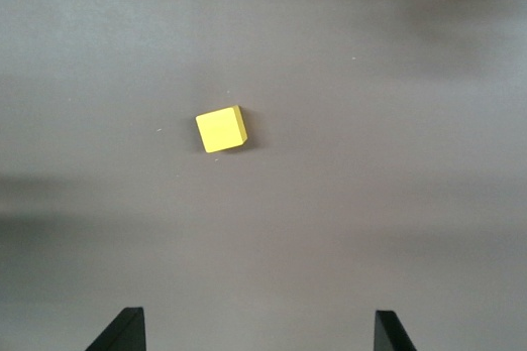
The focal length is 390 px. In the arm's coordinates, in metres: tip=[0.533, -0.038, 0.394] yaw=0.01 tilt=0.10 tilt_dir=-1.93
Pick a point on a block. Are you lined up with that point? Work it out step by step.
Block: at (222, 130)
Where the gripper would land: (288, 162)
Gap right in the picture: about -0.082 m
Gap up in the picture: about 0.050 m
Picture right, in the arm's axes = (cos(yaw), sin(yaw)) = (cos(0.01), sin(0.01)) = (1.000, 0.010)
Picture up, in the arm's axes = (-sin(yaw), cos(yaw)) = (-0.010, 1.000)
Move = gap right * picture right + gap up * picture up = -0.082 * (1.000, 0.010) + 0.050 * (-0.010, 1.000) = (-0.083, 0.049) m
Goal = tip + move = (0.533, -0.038) + (-0.083, 0.049) = (0.450, 0.011) m
Distance to move = sqrt((-0.083)^2 + 0.049^2) = 0.096 m
Lined up (within 0.02 m)? 0.096 >= 0.02, so no
